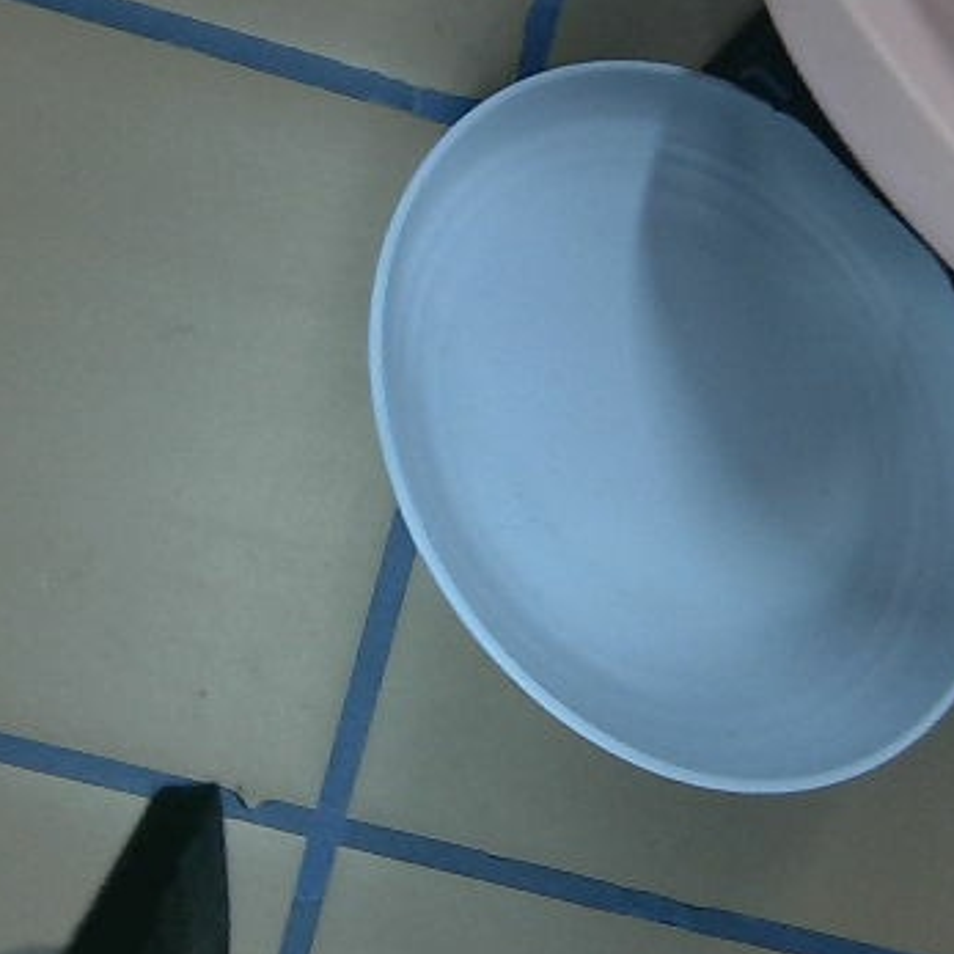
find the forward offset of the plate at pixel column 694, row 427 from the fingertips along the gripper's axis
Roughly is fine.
9 in along the approach axis.
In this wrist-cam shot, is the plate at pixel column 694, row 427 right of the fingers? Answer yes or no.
Yes
